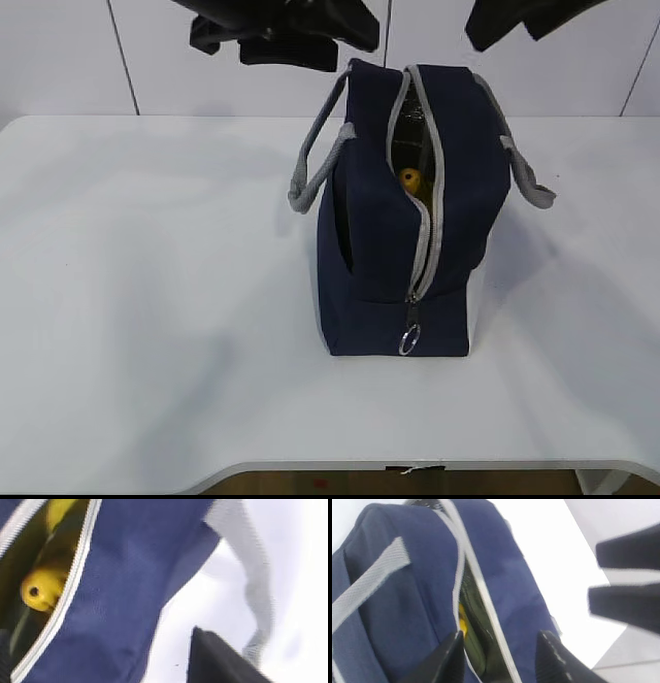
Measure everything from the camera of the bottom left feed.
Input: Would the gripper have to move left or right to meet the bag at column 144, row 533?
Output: right
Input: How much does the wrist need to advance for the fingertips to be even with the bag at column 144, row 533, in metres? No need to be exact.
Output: 0.07
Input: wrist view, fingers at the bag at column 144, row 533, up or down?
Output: up
